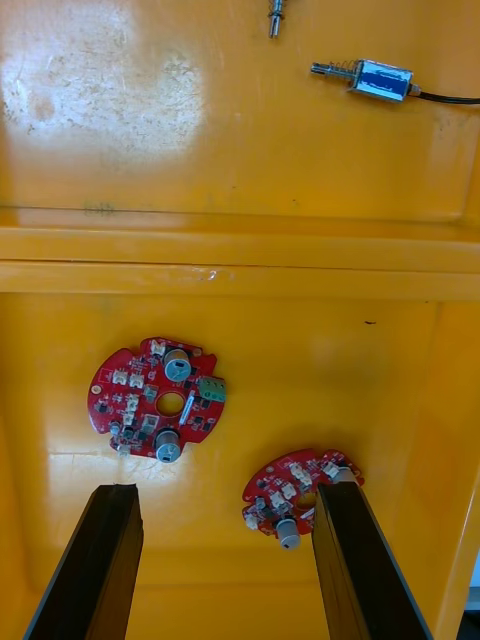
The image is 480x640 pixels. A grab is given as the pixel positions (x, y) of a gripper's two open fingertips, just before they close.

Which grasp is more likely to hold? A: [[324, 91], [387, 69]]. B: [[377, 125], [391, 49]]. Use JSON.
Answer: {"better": "B", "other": "finger_hits_object"}

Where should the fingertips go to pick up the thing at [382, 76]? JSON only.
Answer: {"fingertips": [[346, 115], [366, 43]]}

